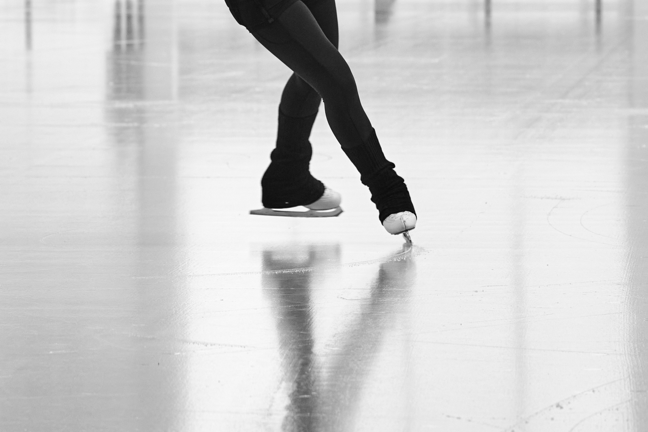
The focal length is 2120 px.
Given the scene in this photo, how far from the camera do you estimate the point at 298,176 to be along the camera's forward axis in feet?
21.6

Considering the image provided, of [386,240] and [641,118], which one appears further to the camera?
[641,118]

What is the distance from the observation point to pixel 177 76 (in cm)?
1394

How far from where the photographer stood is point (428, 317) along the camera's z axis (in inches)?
172

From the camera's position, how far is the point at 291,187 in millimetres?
6510

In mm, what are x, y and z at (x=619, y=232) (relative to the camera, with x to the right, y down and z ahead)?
(808, 44, 5792)

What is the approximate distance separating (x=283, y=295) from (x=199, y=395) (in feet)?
3.95

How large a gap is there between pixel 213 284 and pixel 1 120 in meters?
5.36

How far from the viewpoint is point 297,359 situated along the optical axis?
388cm

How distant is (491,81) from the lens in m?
13.4

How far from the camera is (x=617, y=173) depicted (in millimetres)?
7396

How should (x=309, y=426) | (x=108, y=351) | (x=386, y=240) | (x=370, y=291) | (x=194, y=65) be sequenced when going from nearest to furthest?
(x=309, y=426) → (x=108, y=351) → (x=370, y=291) → (x=386, y=240) → (x=194, y=65)

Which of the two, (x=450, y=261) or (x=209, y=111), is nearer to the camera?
(x=450, y=261)

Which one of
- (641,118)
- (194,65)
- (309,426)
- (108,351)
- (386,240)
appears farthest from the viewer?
(194,65)

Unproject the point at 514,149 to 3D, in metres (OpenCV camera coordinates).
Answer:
(0.75, -0.26, 8.40)

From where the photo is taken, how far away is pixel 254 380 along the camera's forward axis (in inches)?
144

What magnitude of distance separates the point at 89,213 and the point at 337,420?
312 centimetres

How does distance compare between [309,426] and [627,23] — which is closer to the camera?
[309,426]

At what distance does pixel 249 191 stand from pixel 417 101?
14.3 ft

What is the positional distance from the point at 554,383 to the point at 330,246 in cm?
210

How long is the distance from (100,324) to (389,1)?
2850 centimetres

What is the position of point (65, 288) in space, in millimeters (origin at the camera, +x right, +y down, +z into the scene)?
(-588, 165, 4832)

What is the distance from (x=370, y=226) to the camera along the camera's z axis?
20.2ft
